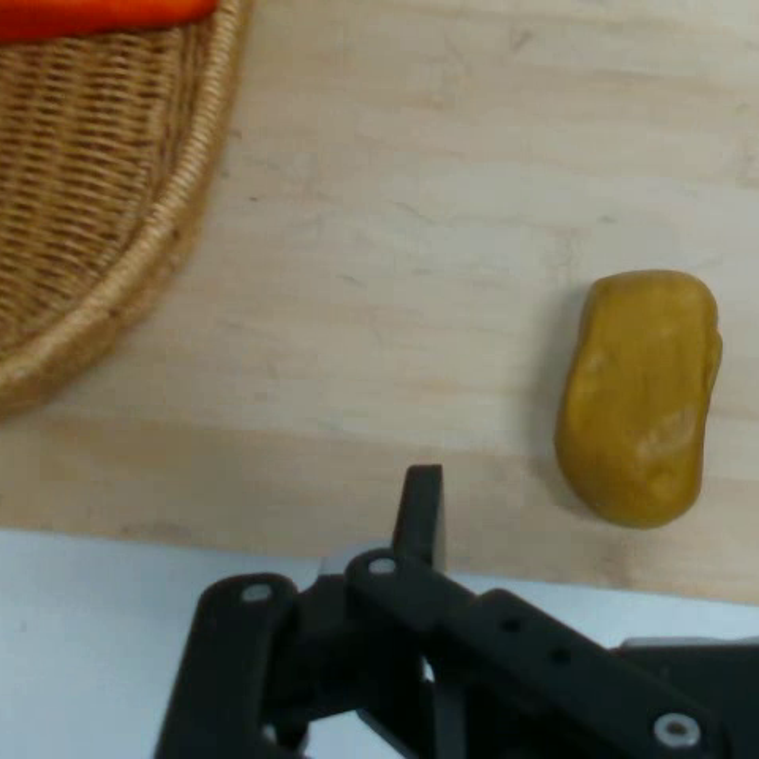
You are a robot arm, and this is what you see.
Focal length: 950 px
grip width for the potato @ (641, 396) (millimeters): 50
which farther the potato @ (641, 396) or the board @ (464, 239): board
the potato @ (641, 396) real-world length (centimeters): 9
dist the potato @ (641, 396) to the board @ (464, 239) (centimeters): 11
